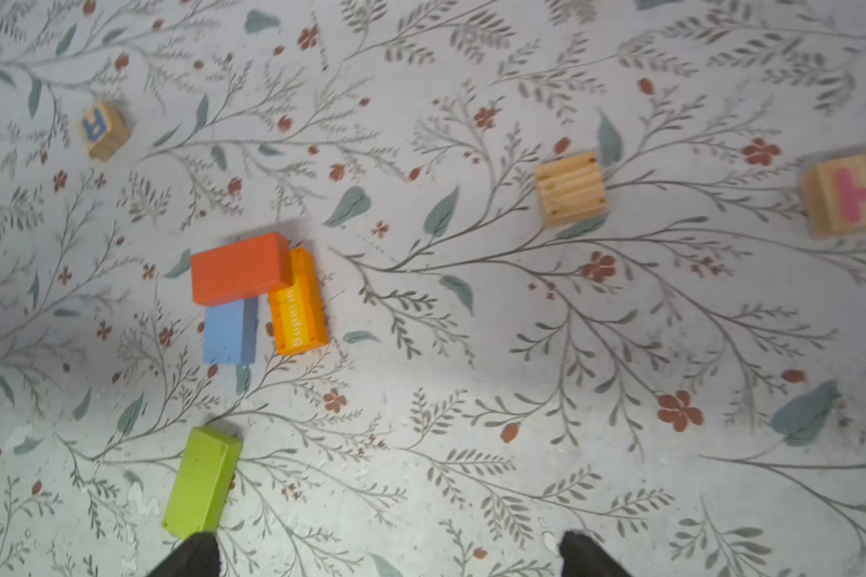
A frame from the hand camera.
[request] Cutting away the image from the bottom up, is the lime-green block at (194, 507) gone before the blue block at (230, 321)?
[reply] yes
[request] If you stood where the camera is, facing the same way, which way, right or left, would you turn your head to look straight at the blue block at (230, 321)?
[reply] left
